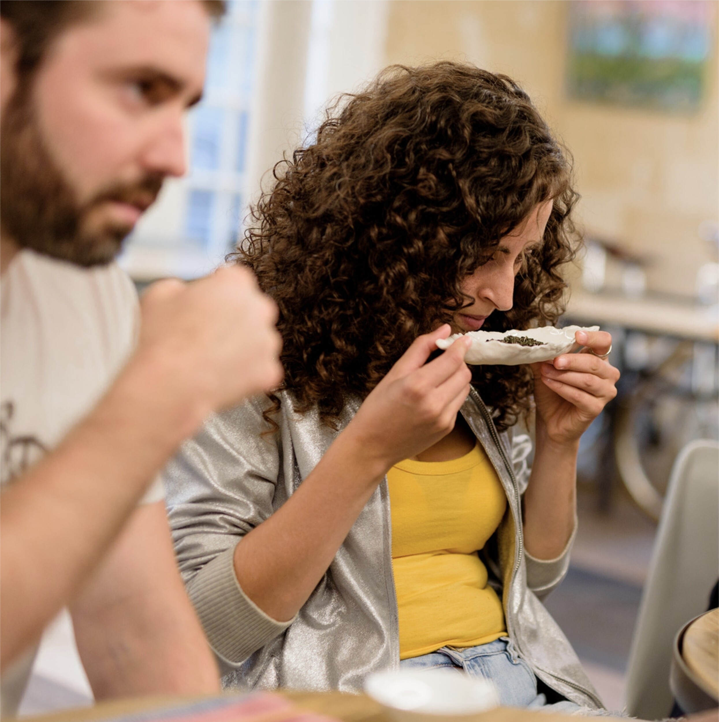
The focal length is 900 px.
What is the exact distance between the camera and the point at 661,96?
5734mm

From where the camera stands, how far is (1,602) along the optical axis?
1.95 ft

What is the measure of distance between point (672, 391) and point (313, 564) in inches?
148

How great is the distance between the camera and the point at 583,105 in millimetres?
5871

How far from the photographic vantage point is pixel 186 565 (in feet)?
3.91

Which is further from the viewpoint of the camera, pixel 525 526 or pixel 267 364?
pixel 525 526

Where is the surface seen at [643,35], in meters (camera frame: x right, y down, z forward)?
(1.83, -2.10, 5.78)

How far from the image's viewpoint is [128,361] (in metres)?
0.64

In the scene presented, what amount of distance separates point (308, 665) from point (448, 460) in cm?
36

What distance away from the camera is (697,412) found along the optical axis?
14.7ft

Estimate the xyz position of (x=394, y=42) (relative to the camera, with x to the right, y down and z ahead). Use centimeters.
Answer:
(20, -179, 504)

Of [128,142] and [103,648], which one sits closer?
[128,142]

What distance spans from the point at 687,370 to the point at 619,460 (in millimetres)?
1422

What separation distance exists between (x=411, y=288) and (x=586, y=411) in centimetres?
34

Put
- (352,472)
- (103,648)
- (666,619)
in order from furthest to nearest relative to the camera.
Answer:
(666,619)
(352,472)
(103,648)

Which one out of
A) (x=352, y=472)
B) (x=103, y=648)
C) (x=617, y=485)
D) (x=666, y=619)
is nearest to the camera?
(x=103, y=648)

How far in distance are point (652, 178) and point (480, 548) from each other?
193 inches

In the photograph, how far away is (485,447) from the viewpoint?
53.4 inches

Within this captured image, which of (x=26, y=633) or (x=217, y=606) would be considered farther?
(x=217, y=606)

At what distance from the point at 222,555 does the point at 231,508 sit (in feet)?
0.22

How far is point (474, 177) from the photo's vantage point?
1224mm

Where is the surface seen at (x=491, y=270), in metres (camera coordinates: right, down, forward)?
(0.19, -0.13, 1.28)

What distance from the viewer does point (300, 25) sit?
9.91 feet
